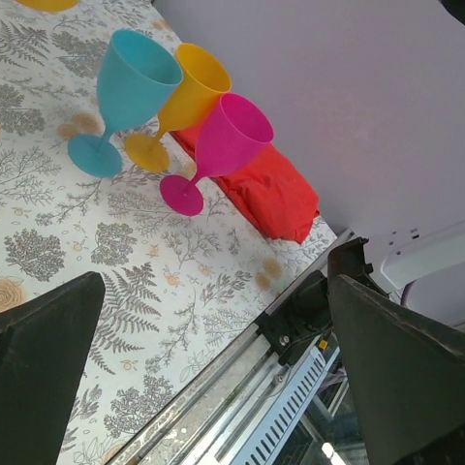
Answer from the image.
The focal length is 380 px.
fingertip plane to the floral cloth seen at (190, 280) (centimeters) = 19.5
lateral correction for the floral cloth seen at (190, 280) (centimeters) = left: 3.6
